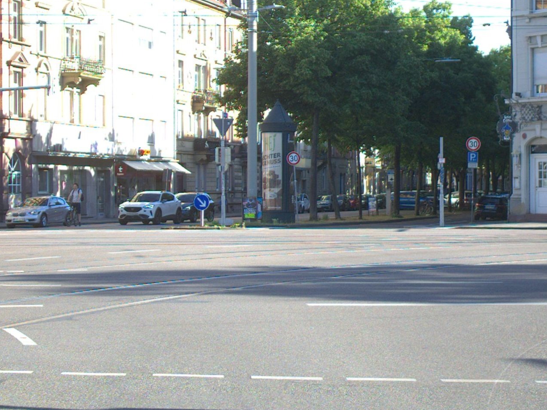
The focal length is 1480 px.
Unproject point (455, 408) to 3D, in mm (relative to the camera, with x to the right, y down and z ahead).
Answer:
(1188, 1326, 9682)

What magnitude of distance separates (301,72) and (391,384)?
190 feet

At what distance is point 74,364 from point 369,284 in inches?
355

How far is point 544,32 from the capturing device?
5896 centimetres

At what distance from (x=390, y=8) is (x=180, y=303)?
54.1 metres

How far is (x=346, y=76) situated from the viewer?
70594 millimetres

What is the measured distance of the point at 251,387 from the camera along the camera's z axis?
1041 centimetres

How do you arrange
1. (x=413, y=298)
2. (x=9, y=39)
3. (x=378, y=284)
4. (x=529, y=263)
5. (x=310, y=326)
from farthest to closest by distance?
(x=9, y=39)
(x=529, y=263)
(x=378, y=284)
(x=413, y=298)
(x=310, y=326)

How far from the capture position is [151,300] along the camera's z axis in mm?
17338

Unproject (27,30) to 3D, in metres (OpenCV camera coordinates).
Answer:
(-12.46, -8.77, 74.77)

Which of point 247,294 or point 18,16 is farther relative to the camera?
point 18,16

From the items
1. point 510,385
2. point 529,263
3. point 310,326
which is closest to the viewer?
point 510,385

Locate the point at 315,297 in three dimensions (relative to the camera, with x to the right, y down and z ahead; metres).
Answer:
(0.52, 1.12, 18.00)

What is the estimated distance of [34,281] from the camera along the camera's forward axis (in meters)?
20.2

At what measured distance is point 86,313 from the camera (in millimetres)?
15374

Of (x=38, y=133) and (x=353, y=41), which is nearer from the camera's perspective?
(x=353, y=41)

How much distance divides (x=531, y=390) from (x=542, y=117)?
163 feet

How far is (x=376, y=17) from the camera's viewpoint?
231ft

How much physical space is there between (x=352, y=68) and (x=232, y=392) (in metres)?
60.1

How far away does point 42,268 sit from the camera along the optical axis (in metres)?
23.5

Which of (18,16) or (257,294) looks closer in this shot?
(257,294)

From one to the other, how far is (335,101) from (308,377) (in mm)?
58172

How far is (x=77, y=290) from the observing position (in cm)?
1881
